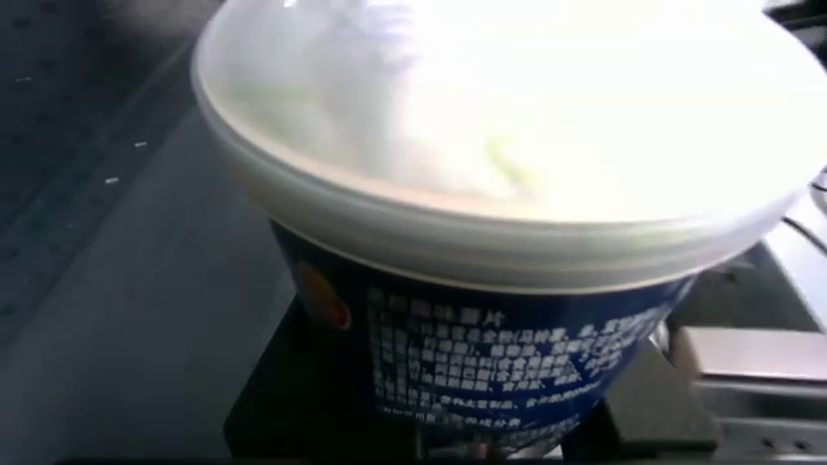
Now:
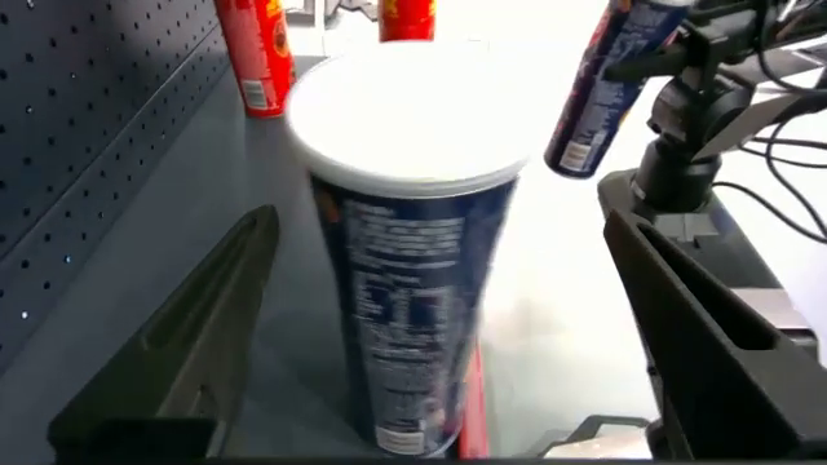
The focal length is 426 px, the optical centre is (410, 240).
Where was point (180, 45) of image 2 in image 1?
[176, 28]
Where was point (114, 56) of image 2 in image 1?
[98, 39]
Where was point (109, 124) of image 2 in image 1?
[90, 118]
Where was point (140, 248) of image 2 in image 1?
[121, 263]
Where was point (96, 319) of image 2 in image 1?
[65, 350]
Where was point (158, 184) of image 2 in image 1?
[145, 185]
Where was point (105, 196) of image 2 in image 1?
[83, 201]
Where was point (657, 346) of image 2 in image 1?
on the gripper
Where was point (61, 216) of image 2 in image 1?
[28, 226]
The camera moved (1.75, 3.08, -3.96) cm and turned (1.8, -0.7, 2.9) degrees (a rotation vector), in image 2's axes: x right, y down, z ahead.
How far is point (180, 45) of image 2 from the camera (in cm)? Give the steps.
In image 1: (176, 28)
Lens distortion: small
With the camera's turn undone = (176, 28) rotated by (-1.8, 0.7, -2.9) degrees = (176, 57)
Parallax in y = 57 - 45 = 12 px
Pixels from centre = 57 - 240 = -183 px
Depth = (focal length * move down - pixels from centre * move ahead) / parallax = (426 * 3.08 - (-183) * (-3.96)) / 12 = (1312.08 - 724.68) / 12 = 587.4 / 12 = 48.9 cm
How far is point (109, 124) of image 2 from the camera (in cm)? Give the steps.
In image 1: (90, 118)
Lens distortion: small
With the camera's turn undone = (90, 118) rotated by (-1.8, 0.7, -2.9) degrees = (95, 149)
Parallax in y = 149 - 124 = 25 px
Pixels from centre = 149 - 240 = -91 px
Depth = (focal length * move down - pixels from centre * move ahead) / parallax = (426 * 3.08 - (-91) * (-3.96)) / 25 = (1312.08 - 360.36) / 25 = 951.72 / 25 = 38.1 cm
